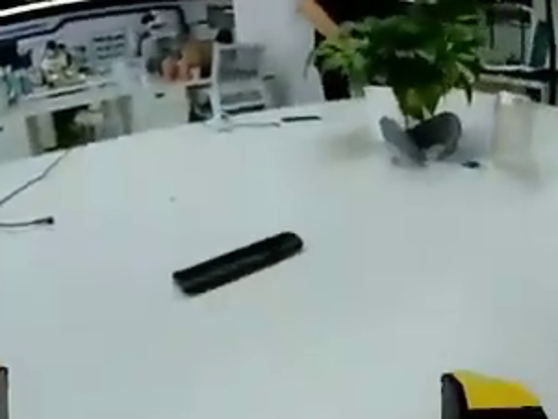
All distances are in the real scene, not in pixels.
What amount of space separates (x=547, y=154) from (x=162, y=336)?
2.694 feet

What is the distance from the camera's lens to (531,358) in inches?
10.08

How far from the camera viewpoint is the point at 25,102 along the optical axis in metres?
2.476

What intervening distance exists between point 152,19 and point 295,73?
236.1cm

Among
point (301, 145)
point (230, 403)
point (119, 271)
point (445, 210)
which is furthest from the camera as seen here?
point (301, 145)

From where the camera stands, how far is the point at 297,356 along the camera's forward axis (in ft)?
0.980

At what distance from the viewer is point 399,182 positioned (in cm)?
61.9

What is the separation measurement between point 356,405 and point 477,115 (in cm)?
105.8

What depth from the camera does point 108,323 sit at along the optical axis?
0.336 m

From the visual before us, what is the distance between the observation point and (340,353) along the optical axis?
29.9 cm

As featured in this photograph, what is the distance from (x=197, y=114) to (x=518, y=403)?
289.3 centimetres

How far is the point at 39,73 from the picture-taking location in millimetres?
3037

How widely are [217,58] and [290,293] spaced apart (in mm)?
2683

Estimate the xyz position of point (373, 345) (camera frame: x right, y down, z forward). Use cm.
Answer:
(7.9, 11.2, 30.2)

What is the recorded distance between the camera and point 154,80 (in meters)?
2.734

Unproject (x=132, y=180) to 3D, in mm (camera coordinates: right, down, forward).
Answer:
(-279, -53, 711)

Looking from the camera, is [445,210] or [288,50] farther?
[288,50]

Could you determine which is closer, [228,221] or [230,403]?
[230,403]

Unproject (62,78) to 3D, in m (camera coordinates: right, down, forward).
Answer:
(-2.005, -1.205, 3.100)

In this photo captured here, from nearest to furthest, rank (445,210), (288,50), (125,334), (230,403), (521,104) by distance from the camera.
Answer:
(230,403)
(125,334)
(445,210)
(521,104)
(288,50)

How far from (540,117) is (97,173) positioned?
1.278 meters

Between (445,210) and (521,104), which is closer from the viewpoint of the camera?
(445,210)

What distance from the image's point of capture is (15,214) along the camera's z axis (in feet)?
1.901
